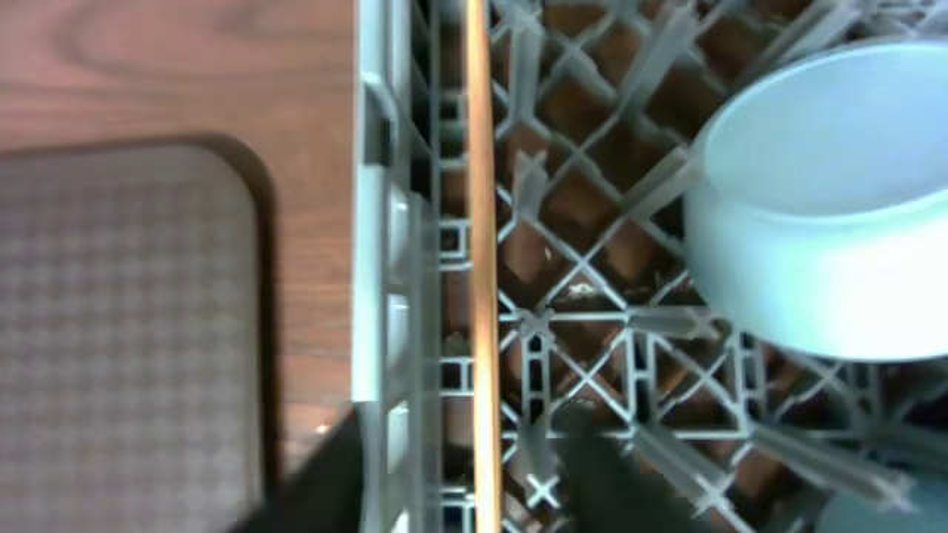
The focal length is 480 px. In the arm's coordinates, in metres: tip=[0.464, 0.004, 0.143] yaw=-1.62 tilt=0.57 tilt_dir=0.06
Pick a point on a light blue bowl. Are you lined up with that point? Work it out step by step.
Light blue bowl: pixel (830, 208)
Where the gripper would land: (491, 373)
Offset right in the picture: about 0.102 m
Offset up in the picture: about 0.058 m
Picture right, in the arm's axes = (cos(yaw), sin(yaw)) = (cos(-1.62), sin(-1.62)) = (-0.049, -0.999)
Picture up, in the arm's axes = (-sin(yaw), cos(yaw)) = (0.999, -0.049)
Move = offset right * picture right + offset up * picture up = 0.102 * (-0.049, -0.999) + 0.058 * (0.999, -0.049) = (0.053, -0.105) m
Goal = tip + move = (0.464, 0.004) + (0.053, -0.105) = (0.517, -0.101) m
Distance to move = sqrt(0.053^2 + (-0.105)^2) = 0.118 m
Lined up (within 0.02 m)? 0.118 >= 0.02, so no
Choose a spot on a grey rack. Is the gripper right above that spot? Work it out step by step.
Grey rack: pixel (388, 296)
Where the gripper would land: (491, 373)
Offset right in the picture: about -0.033 m
Offset up in the picture: about 0.033 m
Picture right, in the arm's axes = (cos(yaw), sin(yaw)) = (cos(-1.62), sin(-1.62)) = (-0.049, -0.999)
Picture up, in the arm's axes = (-sin(yaw), cos(yaw)) = (0.999, -0.049)
Move = offset right * picture right + offset up * picture up = -0.033 * (-0.049, -0.999) + 0.033 * (0.999, -0.049) = (0.035, 0.031) m
Goal = tip + move = (0.464, 0.004) + (0.035, 0.031) = (0.499, 0.035) m
Distance to move = sqrt(0.035^2 + 0.031^2) = 0.047 m
Lined up (within 0.02 m)? 0.047 >= 0.02, so no
